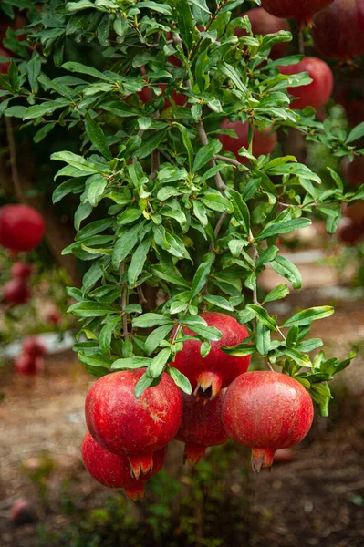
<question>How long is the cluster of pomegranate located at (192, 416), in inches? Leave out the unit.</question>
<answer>8.3</answer>
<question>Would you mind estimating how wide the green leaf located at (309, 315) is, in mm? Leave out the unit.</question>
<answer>15</answer>
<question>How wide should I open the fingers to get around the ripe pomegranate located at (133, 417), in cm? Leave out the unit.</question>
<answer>8.8</answer>
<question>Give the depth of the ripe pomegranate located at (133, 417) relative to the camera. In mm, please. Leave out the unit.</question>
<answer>884</answer>
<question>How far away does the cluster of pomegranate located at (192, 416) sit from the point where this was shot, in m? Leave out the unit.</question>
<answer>0.965</answer>
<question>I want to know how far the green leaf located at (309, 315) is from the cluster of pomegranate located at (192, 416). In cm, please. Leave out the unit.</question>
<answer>15.6</answer>
